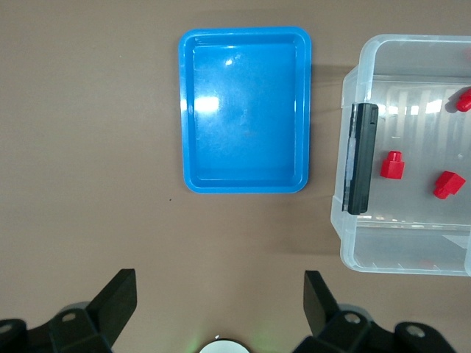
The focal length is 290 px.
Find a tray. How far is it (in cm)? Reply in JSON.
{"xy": [246, 110], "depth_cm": 60.8}
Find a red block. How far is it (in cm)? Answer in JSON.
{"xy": [391, 165], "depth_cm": 58.3}
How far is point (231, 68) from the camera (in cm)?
59.4
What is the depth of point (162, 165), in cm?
63.4
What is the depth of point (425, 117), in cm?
60.0
